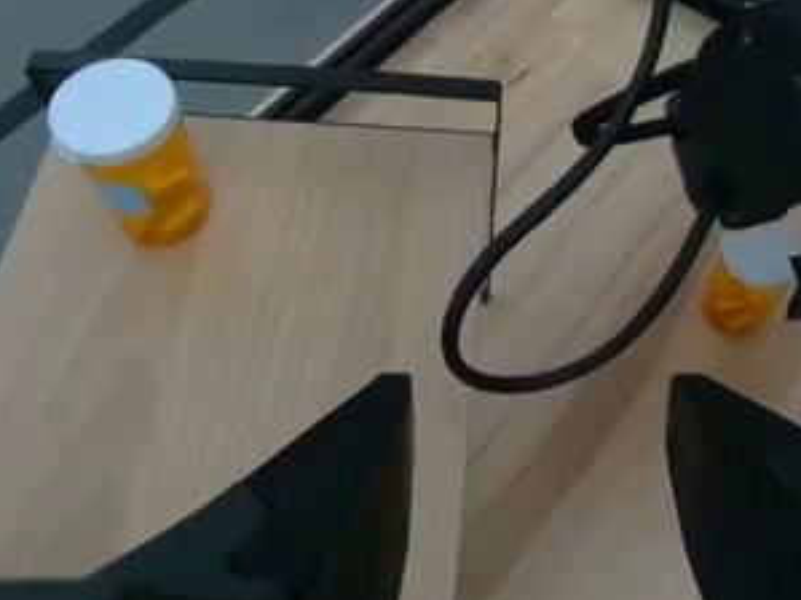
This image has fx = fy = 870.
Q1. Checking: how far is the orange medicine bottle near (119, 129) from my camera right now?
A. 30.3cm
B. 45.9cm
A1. A

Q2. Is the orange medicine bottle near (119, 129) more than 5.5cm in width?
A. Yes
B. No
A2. B

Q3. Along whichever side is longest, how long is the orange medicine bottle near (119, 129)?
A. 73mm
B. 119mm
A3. A

